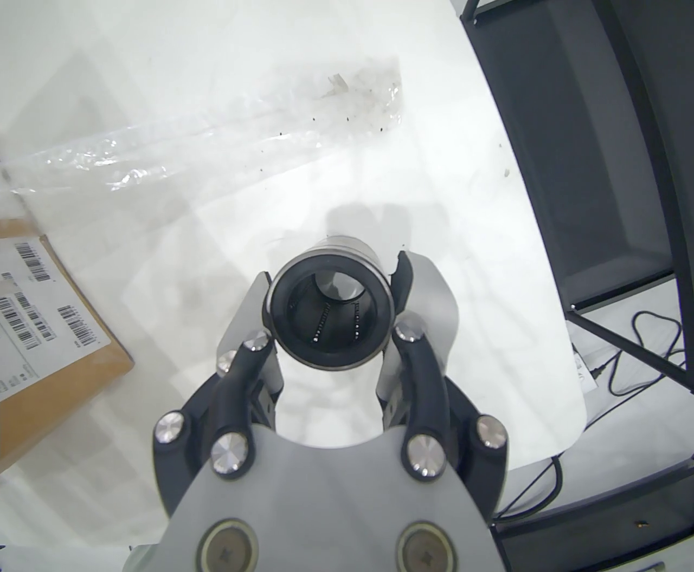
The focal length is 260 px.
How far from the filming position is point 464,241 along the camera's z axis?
0.15 metres

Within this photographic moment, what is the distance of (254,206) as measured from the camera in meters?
0.16

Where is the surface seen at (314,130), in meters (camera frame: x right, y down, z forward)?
(-0.013, -0.087, 0.148)

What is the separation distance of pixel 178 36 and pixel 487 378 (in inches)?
11.68

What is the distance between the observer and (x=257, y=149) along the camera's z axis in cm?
15.5

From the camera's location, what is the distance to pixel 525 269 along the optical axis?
152mm

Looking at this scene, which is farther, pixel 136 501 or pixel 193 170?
pixel 136 501

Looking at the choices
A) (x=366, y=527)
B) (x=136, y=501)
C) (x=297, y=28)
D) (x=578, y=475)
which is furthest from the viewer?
(x=578, y=475)

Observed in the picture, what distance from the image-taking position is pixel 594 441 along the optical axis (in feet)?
2.53

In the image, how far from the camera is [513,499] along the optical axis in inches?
33.77

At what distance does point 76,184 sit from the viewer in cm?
17.4

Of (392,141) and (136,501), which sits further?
(136,501)

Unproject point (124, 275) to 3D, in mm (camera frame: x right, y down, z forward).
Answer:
(-158, -2, 187)

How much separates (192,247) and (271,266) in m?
0.06

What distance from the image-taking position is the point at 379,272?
9.5cm

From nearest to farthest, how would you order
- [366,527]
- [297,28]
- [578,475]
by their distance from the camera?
[366,527] → [297,28] → [578,475]

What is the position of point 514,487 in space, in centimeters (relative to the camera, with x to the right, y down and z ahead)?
(64.7, 75.4, 85.0)

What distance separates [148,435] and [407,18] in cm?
36.4

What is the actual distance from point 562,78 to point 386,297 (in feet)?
2.86

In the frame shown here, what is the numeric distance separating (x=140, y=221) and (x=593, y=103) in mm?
952

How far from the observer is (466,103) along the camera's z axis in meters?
0.14

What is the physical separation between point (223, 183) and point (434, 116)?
13.3 cm

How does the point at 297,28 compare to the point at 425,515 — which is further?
the point at 297,28
